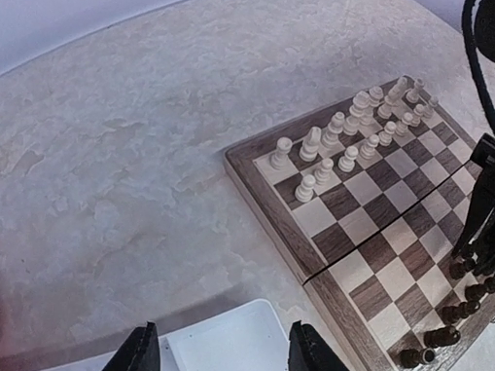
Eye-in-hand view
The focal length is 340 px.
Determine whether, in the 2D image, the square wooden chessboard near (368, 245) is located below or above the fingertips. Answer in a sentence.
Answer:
The square wooden chessboard near (368, 245) appears above the fingertips in the 2D image.
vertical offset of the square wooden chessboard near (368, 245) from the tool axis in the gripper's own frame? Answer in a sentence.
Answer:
The TCP, moving up or down in gripper coordinates to center on the square wooden chessboard near (368, 245), needs to go 9.4 cm down.
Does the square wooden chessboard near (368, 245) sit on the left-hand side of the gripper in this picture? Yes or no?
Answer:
no
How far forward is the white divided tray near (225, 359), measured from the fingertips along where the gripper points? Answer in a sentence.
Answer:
Along the gripper's pointing direction, the white divided tray lies ahead of the fingertips by 9.4 cm.
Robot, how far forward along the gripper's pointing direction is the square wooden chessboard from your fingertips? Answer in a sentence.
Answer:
The axial distance from the jaws to the square wooden chessboard is 15.8 cm.
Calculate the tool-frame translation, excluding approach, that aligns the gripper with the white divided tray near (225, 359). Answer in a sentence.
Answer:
The in-plane displacement from the gripper axis to the white divided tray near (225, 359) amounts to 0.4 cm right and 15.9 cm down.
